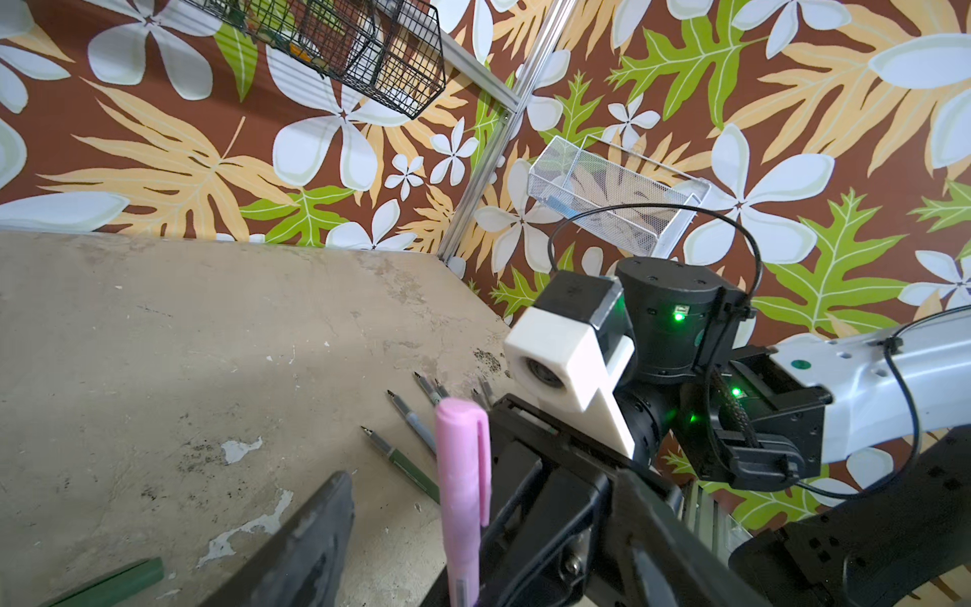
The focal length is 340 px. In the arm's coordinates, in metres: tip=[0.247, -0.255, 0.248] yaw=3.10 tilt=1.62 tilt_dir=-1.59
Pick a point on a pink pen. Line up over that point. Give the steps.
Pink pen: at (463, 449)
Where the gripper would land: (480, 496)
Gap right in the picture ~ -0.012 m
Gap up in the picture ~ -0.001 m
Picture right, in the arm's axes = (cos(yaw), sin(yaw)) = (cos(3.10), sin(3.10)) = (-0.999, 0.042)
Picture up, in the arm's axes = (-sin(yaw), cos(yaw)) = (-0.042, -0.999)
Move = gap right * picture right + gap up * picture up = -0.012 * (-0.999, 0.042) + (-0.001) * (-0.042, -0.999) = (0.012, 0.000) m
Goal = tip + move = (0.247, -0.255) + (0.012, 0.000) = (0.259, -0.255) m
Length of the move = sqrt(0.012**2 + 0.000**2) = 0.012 m
Lined up already (within 0.02 m)? 0.012 < 0.02, so yes
